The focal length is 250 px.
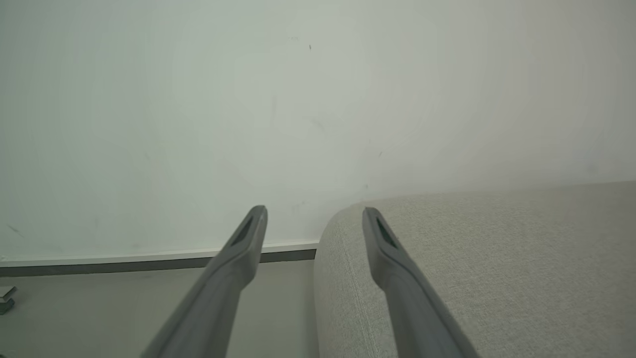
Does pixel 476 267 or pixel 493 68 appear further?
pixel 493 68

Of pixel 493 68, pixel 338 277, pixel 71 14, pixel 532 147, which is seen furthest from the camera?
pixel 532 147

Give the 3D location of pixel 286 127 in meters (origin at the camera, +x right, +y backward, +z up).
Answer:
(-0.069, -0.587, 0.174)

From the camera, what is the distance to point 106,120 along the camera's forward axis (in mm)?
540

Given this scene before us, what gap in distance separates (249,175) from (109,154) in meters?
0.335

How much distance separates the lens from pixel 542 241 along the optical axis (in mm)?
282

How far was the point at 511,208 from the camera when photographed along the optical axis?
1.159 ft

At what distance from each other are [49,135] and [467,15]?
0.989 meters

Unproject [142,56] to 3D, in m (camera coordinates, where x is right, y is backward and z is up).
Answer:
(-0.360, -0.490, 0.297)

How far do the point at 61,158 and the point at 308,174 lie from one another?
611 millimetres

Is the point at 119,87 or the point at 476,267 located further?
the point at 119,87

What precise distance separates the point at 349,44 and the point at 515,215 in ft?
1.485

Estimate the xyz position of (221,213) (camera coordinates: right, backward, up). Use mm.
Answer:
(-265, -683, -41)

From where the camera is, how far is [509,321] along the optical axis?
207 mm

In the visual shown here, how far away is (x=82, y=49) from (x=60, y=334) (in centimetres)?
66.6

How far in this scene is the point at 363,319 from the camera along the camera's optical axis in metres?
0.257

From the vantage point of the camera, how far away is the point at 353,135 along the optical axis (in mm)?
610

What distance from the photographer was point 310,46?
1.676 ft

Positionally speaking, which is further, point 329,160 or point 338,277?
point 329,160

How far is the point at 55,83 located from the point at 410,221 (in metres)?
0.772

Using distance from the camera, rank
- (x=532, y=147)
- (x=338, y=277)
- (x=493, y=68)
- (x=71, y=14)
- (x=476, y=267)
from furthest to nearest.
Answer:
(x=532, y=147), (x=493, y=68), (x=71, y=14), (x=338, y=277), (x=476, y=267)

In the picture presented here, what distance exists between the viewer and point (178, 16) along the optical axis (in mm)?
463

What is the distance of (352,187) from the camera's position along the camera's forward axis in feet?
2.237
